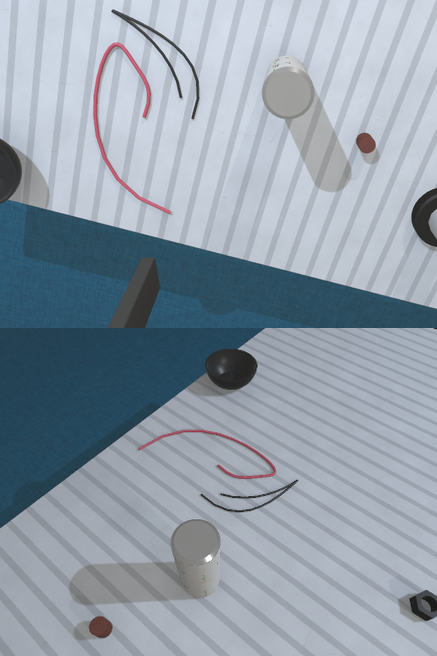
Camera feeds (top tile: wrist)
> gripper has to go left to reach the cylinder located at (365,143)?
Nope
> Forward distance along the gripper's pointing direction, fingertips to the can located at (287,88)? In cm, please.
Approximately 27.9 centimeters
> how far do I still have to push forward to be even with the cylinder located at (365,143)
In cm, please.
Approximately 38.3 centimeters
